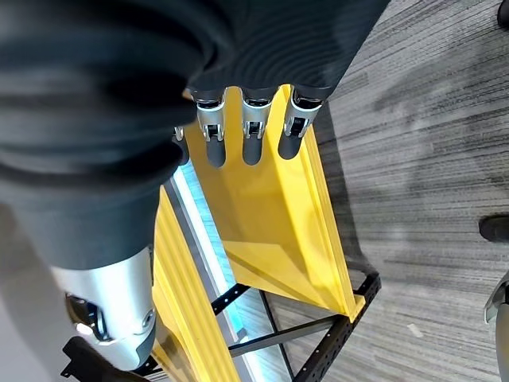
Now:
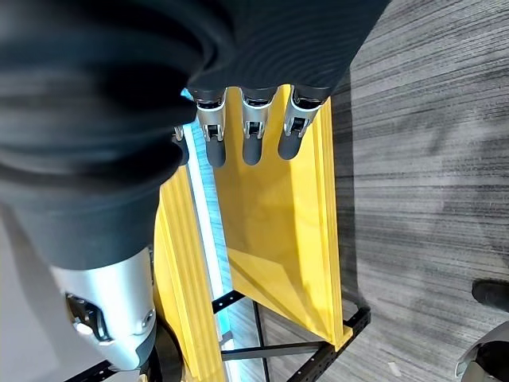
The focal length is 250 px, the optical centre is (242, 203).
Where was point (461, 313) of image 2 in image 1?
[473, 257]
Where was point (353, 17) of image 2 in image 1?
on the gripper
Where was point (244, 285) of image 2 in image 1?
[247, 276]
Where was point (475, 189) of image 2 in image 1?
[463, 123]
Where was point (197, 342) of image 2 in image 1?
[195, 335]
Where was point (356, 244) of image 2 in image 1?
[352, 210]
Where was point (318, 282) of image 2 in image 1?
[320, 254]
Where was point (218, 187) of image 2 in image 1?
[201, 183]
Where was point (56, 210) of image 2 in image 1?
on the gripper
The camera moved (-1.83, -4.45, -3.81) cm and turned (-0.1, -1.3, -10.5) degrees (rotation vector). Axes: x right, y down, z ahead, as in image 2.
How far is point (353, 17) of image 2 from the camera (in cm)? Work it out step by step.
Same point in image 1: it moves with the camera, so can't triangulate
Depth ~ 6.2 cm
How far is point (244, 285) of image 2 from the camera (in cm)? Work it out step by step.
Same point in image 1: (247, 276)
Lens distortion: small
With the camera's turn undone = (247, 276) rotated by (0.1, 1.3, 10.5) degrees = (239, 276)
Parallax in y = 276 - 285 = -9 px, too small to triangulate
Depth ~ 89.6 cm
